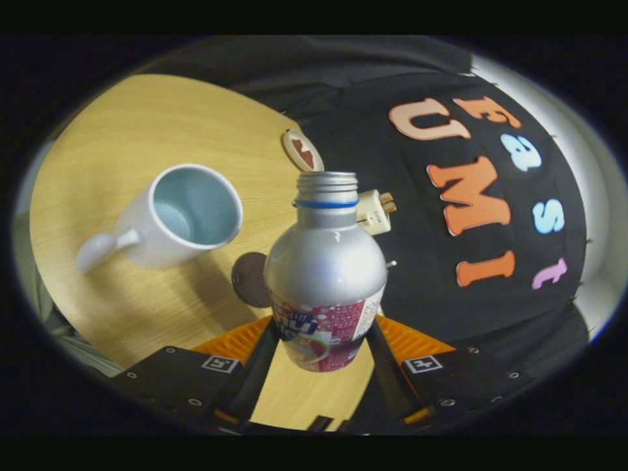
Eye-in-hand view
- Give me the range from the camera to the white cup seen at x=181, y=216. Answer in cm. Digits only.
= 22.4
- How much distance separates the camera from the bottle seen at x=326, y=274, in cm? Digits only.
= 9.3
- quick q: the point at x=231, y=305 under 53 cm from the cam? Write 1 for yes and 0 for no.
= 1
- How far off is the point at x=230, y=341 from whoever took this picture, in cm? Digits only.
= 10.1
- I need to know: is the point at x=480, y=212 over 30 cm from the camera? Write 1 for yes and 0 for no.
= 1
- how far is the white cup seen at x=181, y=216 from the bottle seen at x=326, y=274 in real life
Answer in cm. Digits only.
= 20.8
